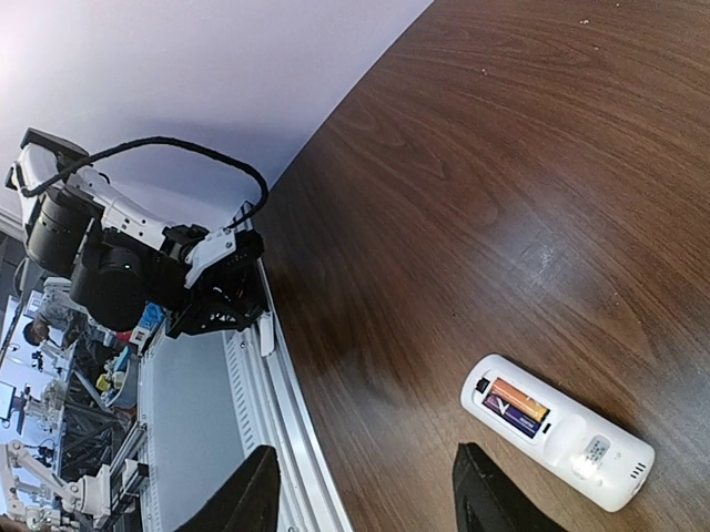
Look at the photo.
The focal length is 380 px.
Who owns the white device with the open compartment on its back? The photo can't tell me who owns it.
How far away along the pointing direction is the remote located at column 554, row 433 from the gripper fingertips in cm? A rough figure will do. Number only. 7
By how much, and which way, is the remote located at column 554, row 433 off to the side of the gripper in cm? A rough figure will do. Number only. Positive means right. +11
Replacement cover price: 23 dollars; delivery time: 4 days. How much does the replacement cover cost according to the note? The replacement cover costs 23 dollars.
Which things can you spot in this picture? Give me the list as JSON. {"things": ["brown wood-grain tabletop", "white remote", "two batteries", "black and white robot arm", "black cable", "black gripper fingers", "pale wall", "cluttered background area"]}
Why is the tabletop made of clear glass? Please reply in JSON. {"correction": "The tabletop isn't clear glass; it has a dark brown wood-grain surface."}
